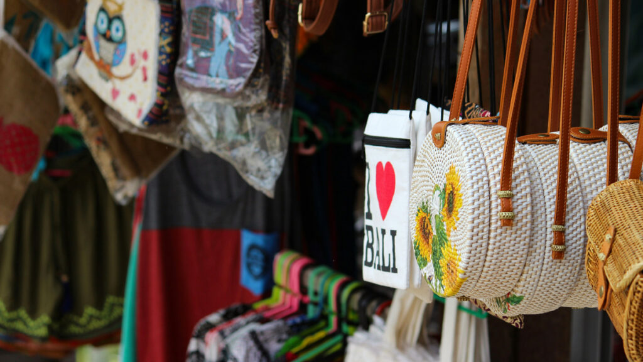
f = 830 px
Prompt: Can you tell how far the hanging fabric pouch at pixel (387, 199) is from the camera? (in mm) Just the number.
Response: 907

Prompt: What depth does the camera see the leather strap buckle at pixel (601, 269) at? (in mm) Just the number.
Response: 687

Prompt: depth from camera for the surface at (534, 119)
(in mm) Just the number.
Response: 1304

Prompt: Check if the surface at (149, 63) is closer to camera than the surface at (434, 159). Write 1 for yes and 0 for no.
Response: 0

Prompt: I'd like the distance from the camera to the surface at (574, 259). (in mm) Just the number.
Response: 736

